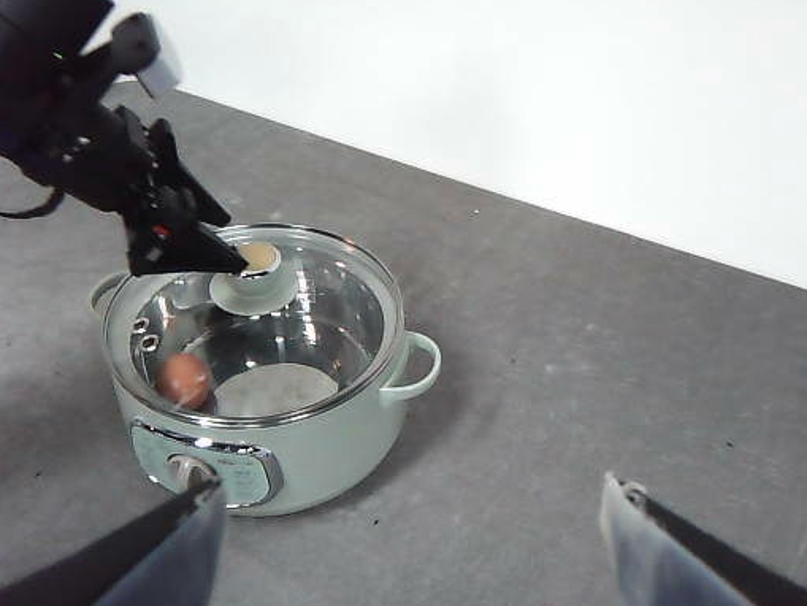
### Does moving the lid to the image centre require decreasing its x-coordinate?
Options: yes | no
no

### Which side of centre, left or right, is the only one the lid is present in?
Options: left | right
left

